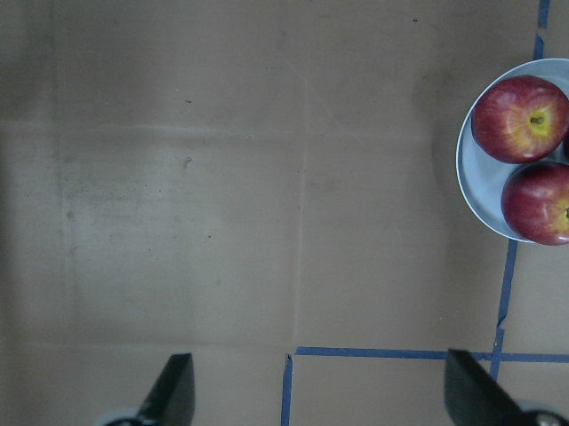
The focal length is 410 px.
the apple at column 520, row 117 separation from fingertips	31 cm.
